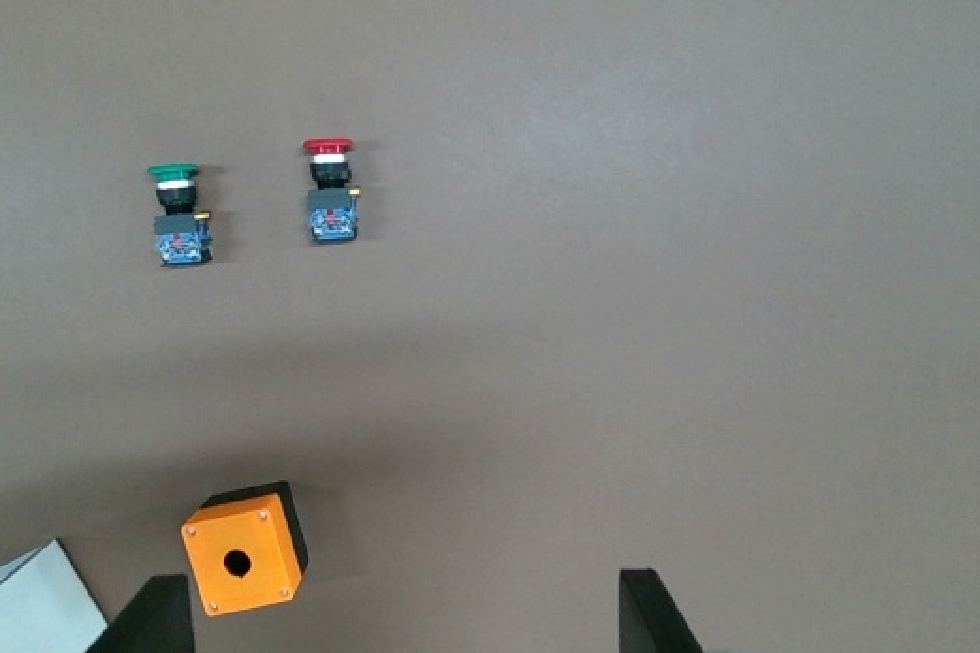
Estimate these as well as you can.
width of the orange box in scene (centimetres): 8.6
